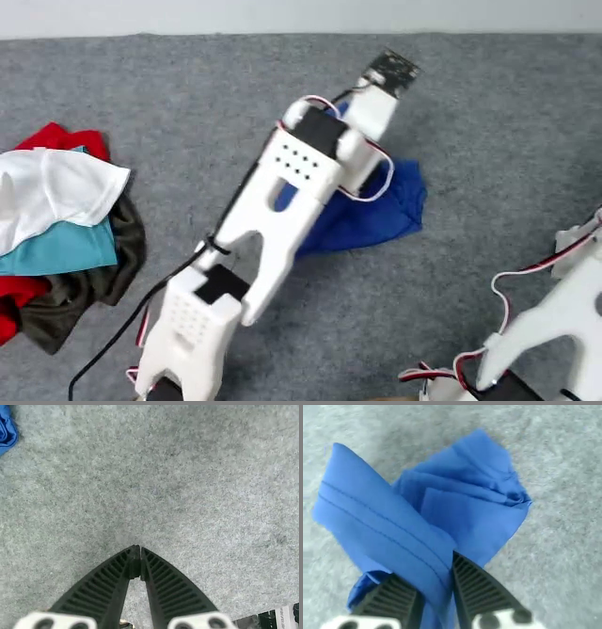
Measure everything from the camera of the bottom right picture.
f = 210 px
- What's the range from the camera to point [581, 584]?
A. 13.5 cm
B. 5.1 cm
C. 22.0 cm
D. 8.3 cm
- C.
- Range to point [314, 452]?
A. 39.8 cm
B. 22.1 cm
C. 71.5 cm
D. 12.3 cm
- B.
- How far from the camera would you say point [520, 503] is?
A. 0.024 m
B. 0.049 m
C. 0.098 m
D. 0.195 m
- D.
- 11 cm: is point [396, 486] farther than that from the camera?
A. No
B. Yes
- B.
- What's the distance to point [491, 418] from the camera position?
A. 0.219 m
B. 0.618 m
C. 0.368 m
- A.
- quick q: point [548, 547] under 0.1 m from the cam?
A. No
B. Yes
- A.
